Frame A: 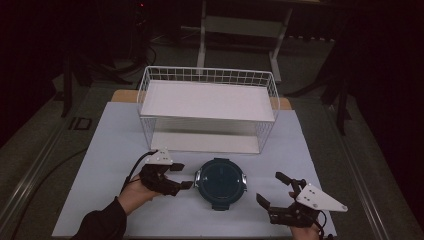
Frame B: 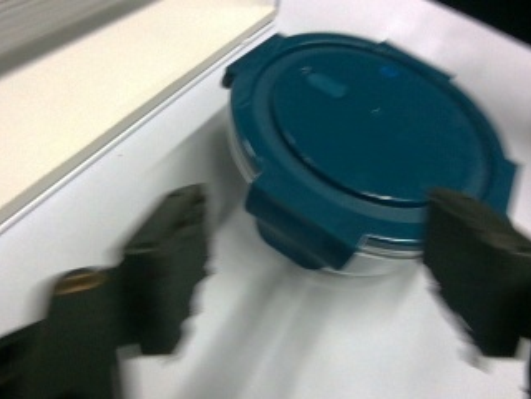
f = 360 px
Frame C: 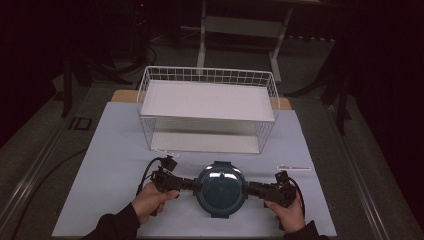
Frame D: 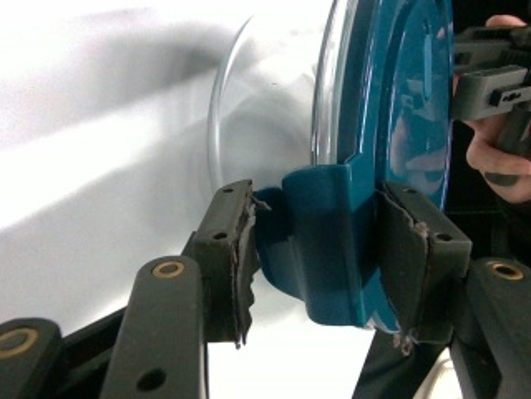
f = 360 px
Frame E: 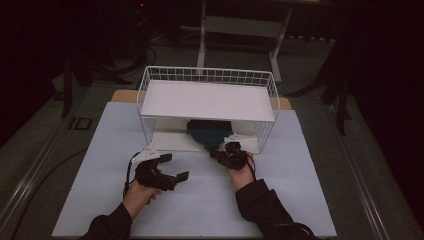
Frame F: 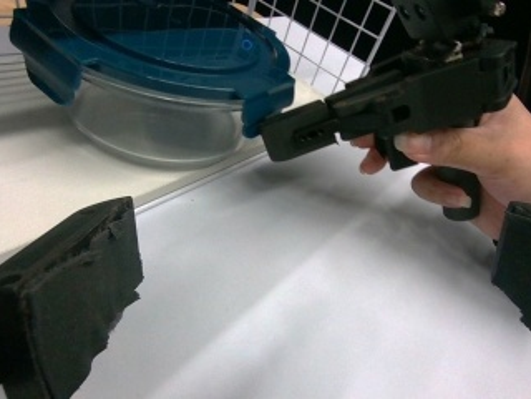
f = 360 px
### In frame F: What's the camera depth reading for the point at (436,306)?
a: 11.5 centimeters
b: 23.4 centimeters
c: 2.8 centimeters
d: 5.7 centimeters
b

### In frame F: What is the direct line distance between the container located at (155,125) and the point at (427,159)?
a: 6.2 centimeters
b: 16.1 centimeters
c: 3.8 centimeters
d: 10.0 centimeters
b

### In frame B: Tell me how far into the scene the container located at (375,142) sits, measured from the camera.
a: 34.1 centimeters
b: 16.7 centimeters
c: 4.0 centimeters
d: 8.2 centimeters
b

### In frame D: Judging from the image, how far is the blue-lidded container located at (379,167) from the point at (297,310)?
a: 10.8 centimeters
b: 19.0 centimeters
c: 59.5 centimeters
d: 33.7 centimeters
a

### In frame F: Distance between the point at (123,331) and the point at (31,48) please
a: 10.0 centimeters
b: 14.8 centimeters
b

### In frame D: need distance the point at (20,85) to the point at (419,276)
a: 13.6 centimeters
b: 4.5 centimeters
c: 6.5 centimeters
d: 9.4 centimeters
a

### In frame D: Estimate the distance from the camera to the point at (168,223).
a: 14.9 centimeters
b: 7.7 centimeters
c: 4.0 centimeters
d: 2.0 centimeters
a

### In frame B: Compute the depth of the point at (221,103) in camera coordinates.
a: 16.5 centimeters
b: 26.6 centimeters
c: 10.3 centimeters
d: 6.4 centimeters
b

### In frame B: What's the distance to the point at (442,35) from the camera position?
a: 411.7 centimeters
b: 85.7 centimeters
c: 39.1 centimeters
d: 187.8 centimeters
c

